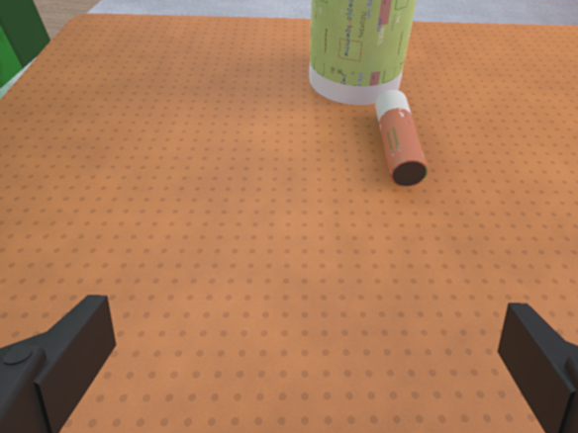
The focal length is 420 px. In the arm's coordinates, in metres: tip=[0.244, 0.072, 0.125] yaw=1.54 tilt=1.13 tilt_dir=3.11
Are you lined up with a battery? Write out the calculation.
Battery: at (400, 139)
Spot straight below the gripper: (304, 415)
Gap right in the picture ≈ 0.051 m
Gap up in the picture ≈ 0.143 m
Picture right, in the arm's axes = (cos(yaw), sin(yaw)) = (cos(1.54), sin(1.54)) = (0.031, 1.000)
Picture up, in the arm's axes = (-sin(yaw), cos(yaw)) = (-1.000, 0.031)
Move = gap right · picture right + gap up · picture up = 0.051 · (0.031, 1.000) + 0.143 · (-1.000, 0.031) = (-0.141, 0.055) m
Goal = tip + move = (0.244, 0.072) + (-0.141, 0.055) = (0.103, 0.127) m
Length of the move = √((-0.141)² + 0.055²) = 0.151 m
Lined up (within 0.02 m)? 0.151 ≥ 0.02, so no
